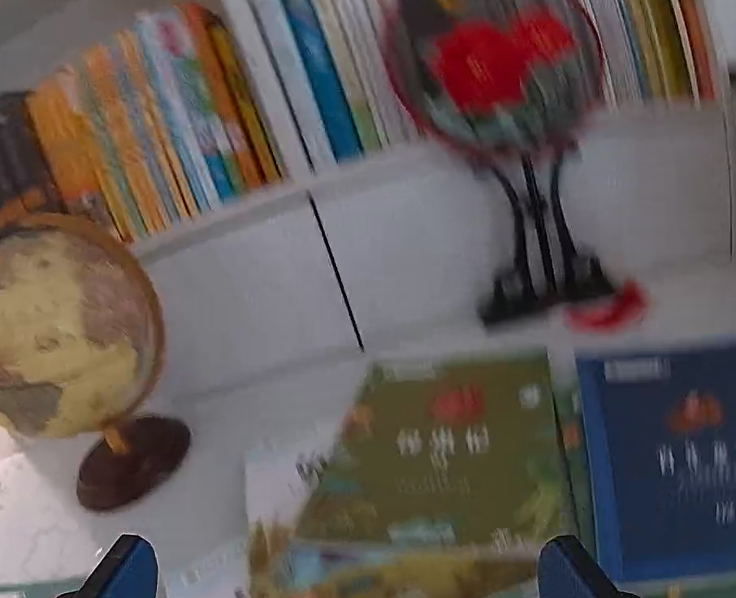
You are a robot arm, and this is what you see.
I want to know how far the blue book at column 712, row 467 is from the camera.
248mm.
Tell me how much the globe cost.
Can't tell from the photo.
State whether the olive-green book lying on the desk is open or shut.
It is shut, with its front cover facing up.
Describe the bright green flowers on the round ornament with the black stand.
The large flowers on that ornament are red, not bright green.
